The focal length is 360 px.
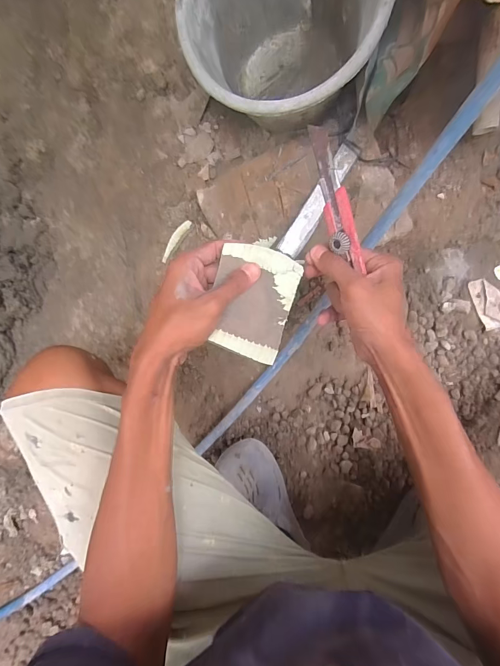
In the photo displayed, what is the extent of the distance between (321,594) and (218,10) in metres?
0.706

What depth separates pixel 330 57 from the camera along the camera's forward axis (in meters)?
0.549

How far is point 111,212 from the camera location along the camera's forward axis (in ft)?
2.138

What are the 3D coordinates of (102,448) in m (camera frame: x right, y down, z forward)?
(-0.149, 0.117, 0.360)

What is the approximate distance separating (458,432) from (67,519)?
15.03 inches

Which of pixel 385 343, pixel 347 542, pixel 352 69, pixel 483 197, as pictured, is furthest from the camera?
pixel 347 542

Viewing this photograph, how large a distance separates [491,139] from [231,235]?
18.29 inches

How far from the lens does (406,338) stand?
329 millimetres

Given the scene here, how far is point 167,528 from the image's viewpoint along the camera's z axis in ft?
1.082

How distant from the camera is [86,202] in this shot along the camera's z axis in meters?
0.668

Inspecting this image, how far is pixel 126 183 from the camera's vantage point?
635 millimetres

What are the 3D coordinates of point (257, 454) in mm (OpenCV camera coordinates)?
(13, 208, 608)

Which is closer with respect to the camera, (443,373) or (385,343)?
(385,343)

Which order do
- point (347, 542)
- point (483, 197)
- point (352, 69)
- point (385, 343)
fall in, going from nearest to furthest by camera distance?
point (385, 343)
point (352, 69)
point (483, 197)
point (347, 542)

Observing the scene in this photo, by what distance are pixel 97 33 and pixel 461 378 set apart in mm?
875

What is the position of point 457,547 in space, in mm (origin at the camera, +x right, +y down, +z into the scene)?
(176, 181, 301)

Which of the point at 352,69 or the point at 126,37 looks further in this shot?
the point at 126,37

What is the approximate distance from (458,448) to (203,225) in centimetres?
48.5

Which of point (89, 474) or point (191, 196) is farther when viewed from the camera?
point (191, 196)

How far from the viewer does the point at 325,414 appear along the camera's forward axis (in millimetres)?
631

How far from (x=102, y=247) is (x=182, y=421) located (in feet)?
1.176

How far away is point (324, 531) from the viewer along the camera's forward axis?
0.645 m

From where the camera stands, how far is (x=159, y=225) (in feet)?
2.085
